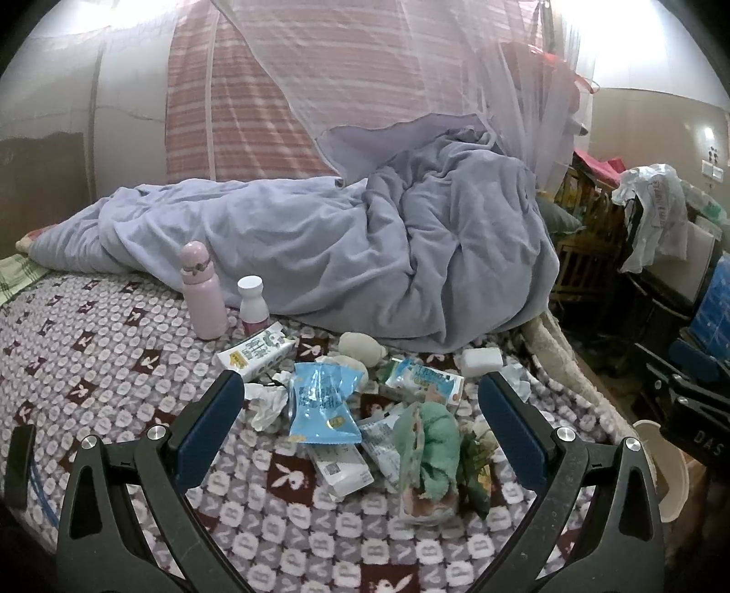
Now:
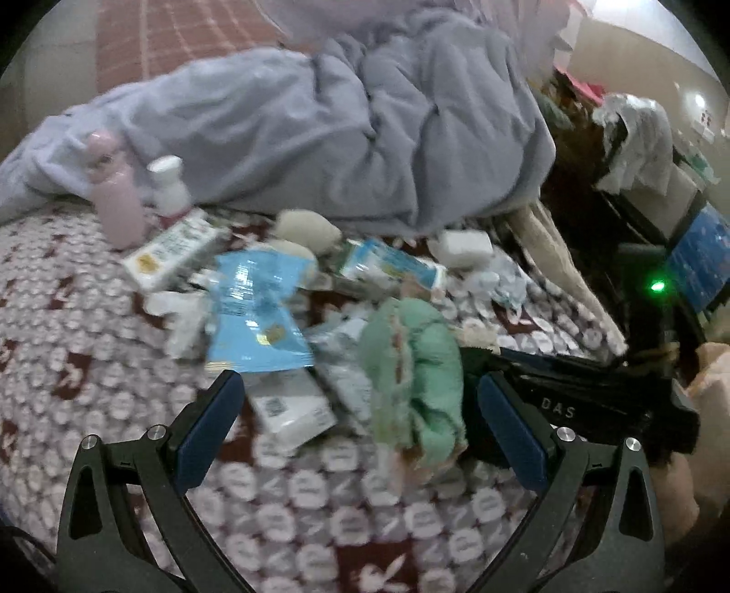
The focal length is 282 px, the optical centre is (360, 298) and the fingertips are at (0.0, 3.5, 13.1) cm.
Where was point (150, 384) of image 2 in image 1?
[237, 445]
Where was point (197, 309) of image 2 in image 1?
[278, 398]
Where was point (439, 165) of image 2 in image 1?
[462, 295]
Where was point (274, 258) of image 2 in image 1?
[337, 369]
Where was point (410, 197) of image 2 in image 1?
[440, 321]
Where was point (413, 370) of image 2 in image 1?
[424, 443]
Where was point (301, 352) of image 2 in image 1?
[354, 434]
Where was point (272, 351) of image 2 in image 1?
[333, 431]
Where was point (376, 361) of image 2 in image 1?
[402, 439]
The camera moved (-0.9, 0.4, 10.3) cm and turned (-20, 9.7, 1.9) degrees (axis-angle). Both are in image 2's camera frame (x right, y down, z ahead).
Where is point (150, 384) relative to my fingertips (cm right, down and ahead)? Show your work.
Same point in image 1: (237, 445)
Lens distortion: too large to triangulate
Depth by eye: about 17.9 cm
Right of the camera: about -17.5 cm
Down from the camera: about 7.2 cm
Offset = (right, down, depth) - fingertips = (-17.5, 7.2, 17.9) - (0.0, 3.5, 13.1) = (-17.5, 3.7, 4.8) cm
Between the fingers? no
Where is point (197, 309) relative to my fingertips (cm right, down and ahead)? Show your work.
Same point in image 1: (278, 398)
Lens distortion: too large to triangulate
Depth by eye: about 22.0 cm
Right of the camera: about -14.4 cm
Down from the camera: about 0.9 cm
Offset = (right, down, depth) - fingertips = (-14.4, 0.9, 22.0) - (0.0, 3.5, 13.1) = (-14.4, -2.6, 8.9) cm
Between the fingers? no
